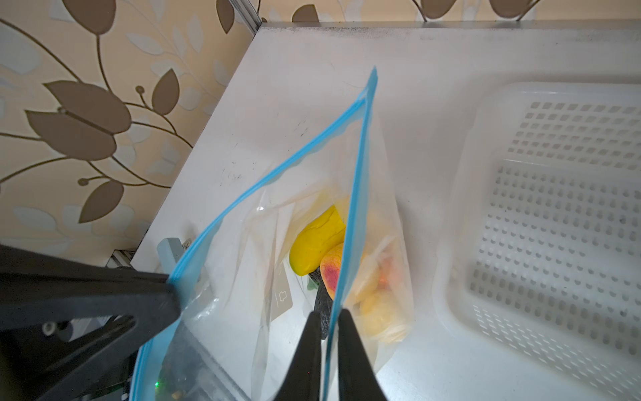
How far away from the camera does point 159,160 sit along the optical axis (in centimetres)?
61.8

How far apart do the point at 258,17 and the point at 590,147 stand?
0.816m

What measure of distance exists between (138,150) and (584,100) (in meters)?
0.826

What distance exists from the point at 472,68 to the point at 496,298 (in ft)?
1.144

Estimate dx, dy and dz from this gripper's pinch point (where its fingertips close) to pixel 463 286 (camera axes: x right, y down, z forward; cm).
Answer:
(17.9, 6.3, 20.3)

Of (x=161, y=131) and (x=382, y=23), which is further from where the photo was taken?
(x=161, y=131)

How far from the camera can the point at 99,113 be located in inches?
19.44

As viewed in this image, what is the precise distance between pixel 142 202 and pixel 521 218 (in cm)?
83.0

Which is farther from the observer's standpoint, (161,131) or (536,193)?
(161,131)

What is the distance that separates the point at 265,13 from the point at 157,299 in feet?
2.611

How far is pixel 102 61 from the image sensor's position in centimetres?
47.4

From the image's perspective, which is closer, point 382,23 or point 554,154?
point 554,154

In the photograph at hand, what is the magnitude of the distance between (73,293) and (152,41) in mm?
669

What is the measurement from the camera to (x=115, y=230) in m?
0.581

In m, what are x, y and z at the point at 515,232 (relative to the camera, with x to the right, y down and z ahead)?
(0.244, 0.047, 0.294)

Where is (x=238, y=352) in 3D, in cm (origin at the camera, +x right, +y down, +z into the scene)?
(-15.5, 25.1, 38.0)

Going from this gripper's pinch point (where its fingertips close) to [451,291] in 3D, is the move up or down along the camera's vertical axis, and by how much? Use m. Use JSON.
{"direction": "down", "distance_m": 0.041}

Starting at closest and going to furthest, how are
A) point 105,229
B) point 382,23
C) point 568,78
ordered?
point 568,78 → point 382,23 → point 105,229

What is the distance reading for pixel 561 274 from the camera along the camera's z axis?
0.266 meters

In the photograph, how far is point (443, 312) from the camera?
0.215 m

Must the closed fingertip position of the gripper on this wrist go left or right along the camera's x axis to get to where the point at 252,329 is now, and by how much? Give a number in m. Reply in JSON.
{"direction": "left", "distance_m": 0.131}

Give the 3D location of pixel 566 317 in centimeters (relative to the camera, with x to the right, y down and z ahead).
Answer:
(26.9, 13.1, 25.4)

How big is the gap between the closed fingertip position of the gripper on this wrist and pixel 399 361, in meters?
0.277

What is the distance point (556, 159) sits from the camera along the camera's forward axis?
291 millimetres

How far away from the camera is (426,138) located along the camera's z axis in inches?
15.03

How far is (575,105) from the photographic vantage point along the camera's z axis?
0.238m

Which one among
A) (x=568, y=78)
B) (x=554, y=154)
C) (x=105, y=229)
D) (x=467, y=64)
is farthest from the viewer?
(x=105, y=229)
